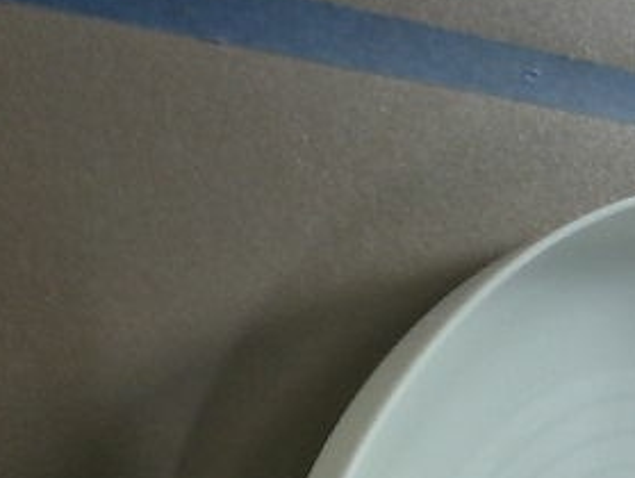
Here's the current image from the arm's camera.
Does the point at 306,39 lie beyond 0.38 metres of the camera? nope
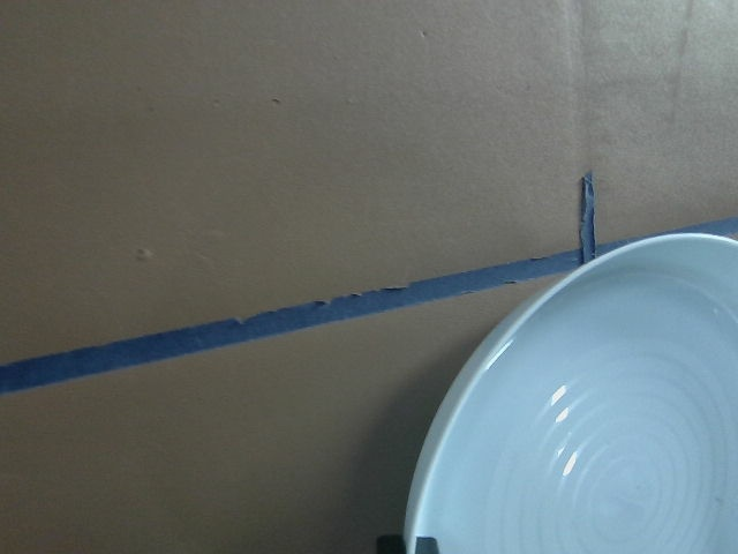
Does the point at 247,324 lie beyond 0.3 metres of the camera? nope
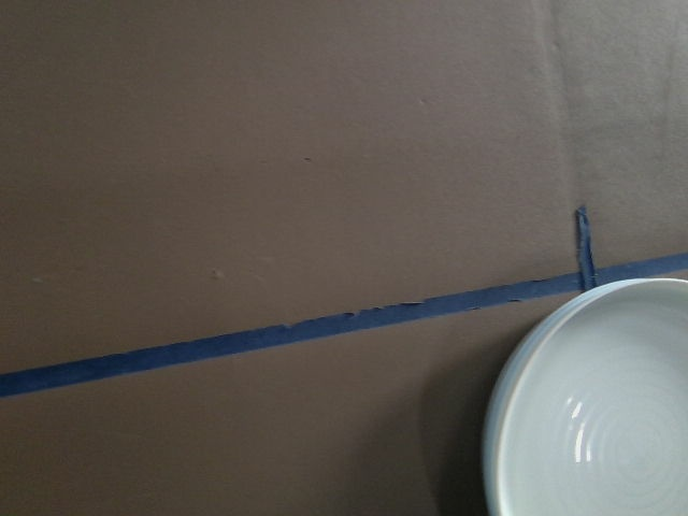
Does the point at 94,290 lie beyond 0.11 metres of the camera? yep
